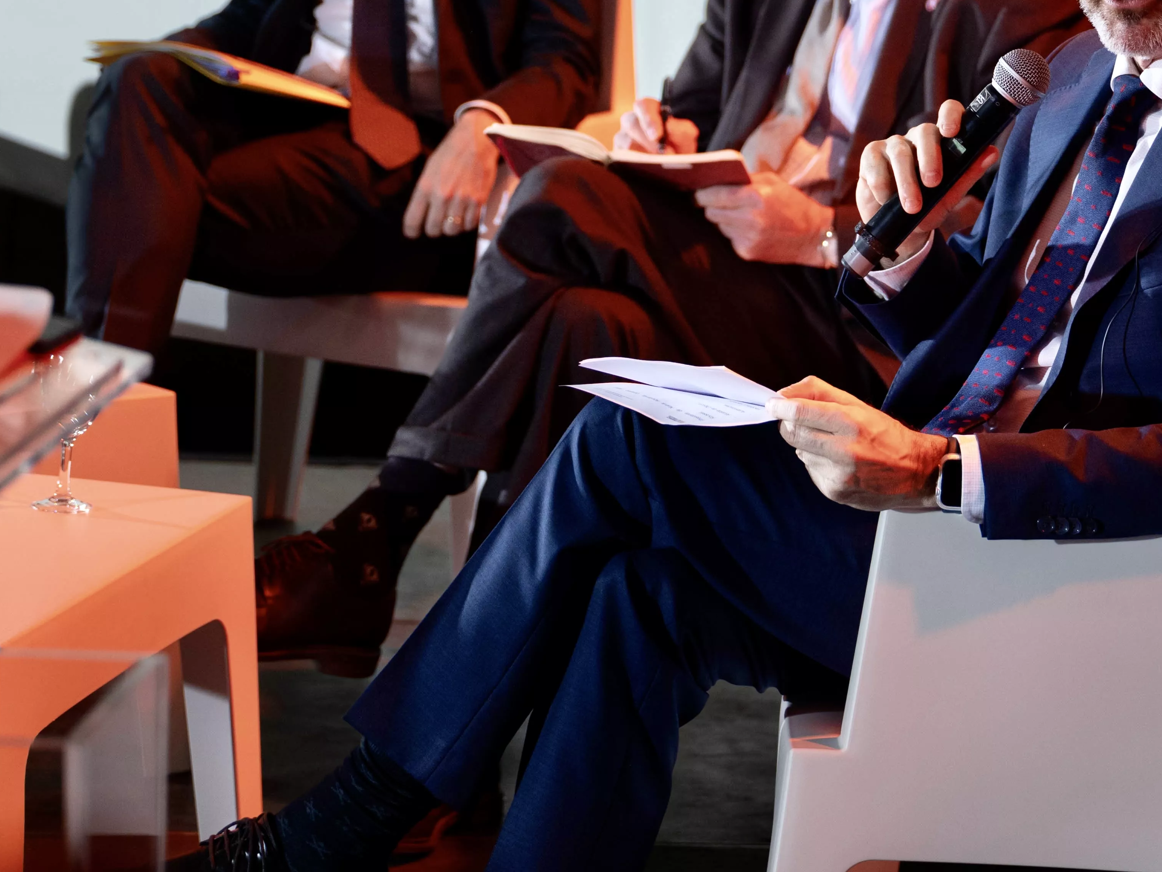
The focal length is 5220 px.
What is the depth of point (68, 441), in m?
5.103
